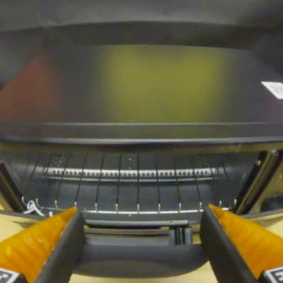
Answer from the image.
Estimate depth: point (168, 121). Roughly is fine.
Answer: Point (168, 121) sits about 19 centimeters away.
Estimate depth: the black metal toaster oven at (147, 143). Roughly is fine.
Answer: The black metal toaster oven at (147, 143) sits about 18 centimeters away.
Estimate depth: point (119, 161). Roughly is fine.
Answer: Point (119, 161) sits about 36 centimeters away.
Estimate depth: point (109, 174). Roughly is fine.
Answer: Point (109, 174) sits about 35 centimeters away.
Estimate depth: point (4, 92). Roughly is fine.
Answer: Point (4, 92) sits about 23 centimeters away.
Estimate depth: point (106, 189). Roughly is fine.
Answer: Point (106, 189) sits about 33 centimeters away.
